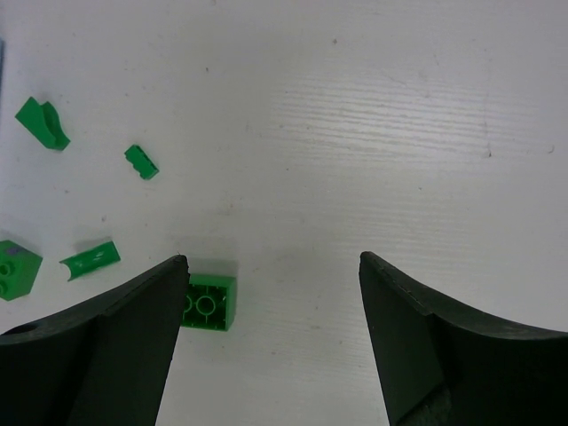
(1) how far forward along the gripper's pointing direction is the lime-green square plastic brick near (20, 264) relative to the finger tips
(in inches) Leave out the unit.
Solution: 2.0
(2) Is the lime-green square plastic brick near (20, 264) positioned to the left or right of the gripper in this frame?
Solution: left
